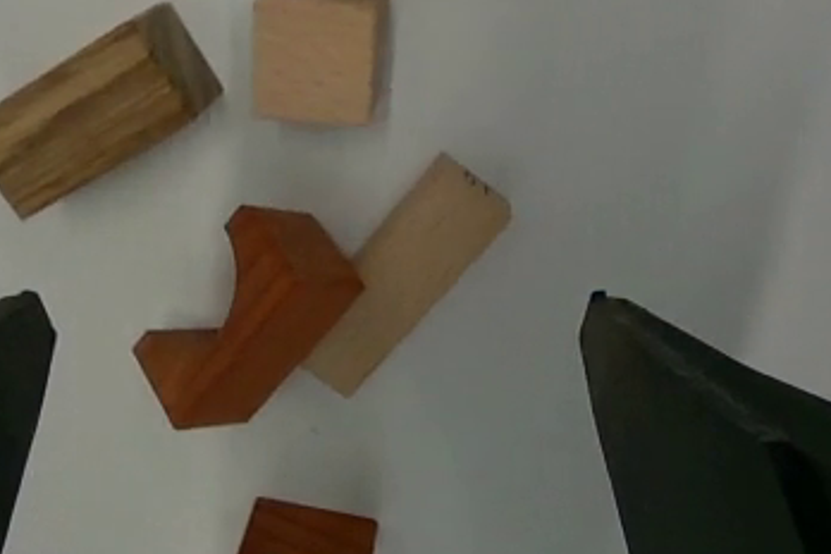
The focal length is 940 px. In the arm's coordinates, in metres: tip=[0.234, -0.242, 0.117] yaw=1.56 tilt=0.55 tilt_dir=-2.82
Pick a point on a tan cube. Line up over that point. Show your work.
Tan cube: at (321, 34)
Going straight down, the gripper lands at: (409, 128)
Offset right in the picture: about -0.017 m
Offset up in the picture: about 0.031 m
Picture right, in the arm's axes = (cos(yaw), sin(yaw)) = (cos(1.56), sin(1.56)) = (0.011, 1.000)
Picture up, in the arm's axes = (-sin(yaw), cos(yaw)) = (-1.000, 0.011)
Move = offset right * picture right + offset up * picture up = -0.017 * (0.011, 1.000) + 0.031 * (-1.000, 0.011) = (-0.031, -0.017) m
New position = tip + move = (0.234, -0.242) + (-0.031, -0.017) = (0.203, -0.259) m
Length of the move = sqrt((-0.031)^2 + (-0.017)^2) = 0.035 m
Lined up already (within 0.02 m)? 0.035 >= 0.02, so no
